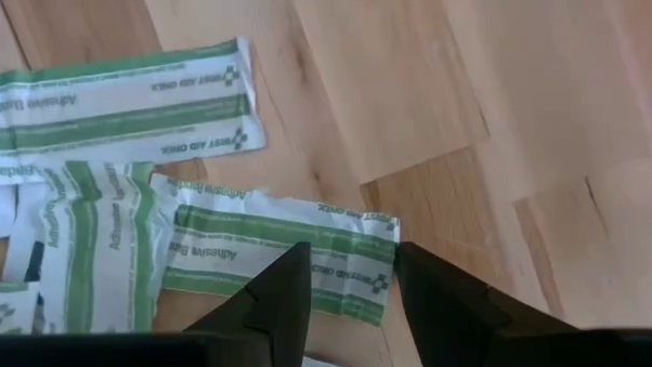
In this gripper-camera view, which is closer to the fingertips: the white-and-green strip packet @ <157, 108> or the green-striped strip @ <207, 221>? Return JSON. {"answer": "green-striped strip"}
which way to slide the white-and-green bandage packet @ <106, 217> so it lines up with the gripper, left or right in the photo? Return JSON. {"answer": "right"}
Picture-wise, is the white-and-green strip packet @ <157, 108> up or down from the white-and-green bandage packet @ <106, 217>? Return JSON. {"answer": "up"}
